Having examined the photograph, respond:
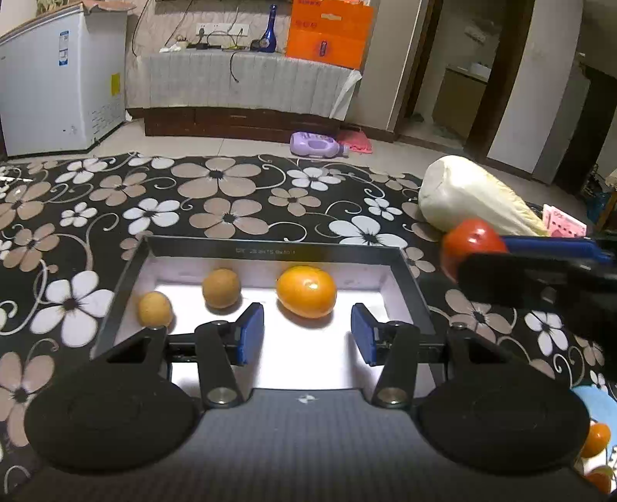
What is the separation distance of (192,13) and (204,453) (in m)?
2.097

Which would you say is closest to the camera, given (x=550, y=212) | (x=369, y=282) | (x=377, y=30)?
(x=369, y=282)

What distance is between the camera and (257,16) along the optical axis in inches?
54.65

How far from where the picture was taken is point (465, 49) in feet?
8.141

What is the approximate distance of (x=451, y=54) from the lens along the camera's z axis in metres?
2.552

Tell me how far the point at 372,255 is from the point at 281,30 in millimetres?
1830

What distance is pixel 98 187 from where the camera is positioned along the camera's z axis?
26.3cm

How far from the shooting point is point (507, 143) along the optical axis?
2.144 metres

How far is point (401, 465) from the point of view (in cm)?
3.8

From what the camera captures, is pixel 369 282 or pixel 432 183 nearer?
pixel 369 282

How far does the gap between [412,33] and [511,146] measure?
1.511m

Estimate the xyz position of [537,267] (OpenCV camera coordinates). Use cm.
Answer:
(7.1, 0.8, 6.8)

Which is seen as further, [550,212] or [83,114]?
[83,114]

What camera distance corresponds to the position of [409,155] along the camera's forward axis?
1.940m

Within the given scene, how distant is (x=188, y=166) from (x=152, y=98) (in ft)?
4.646

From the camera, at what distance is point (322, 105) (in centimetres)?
146.4

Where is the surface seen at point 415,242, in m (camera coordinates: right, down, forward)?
(0.110, 0.000, 0.282)

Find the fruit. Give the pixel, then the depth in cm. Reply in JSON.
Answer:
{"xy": [469, 243], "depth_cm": 10.0}

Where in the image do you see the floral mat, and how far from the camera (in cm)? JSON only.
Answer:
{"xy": [228, 193], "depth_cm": 29.2}
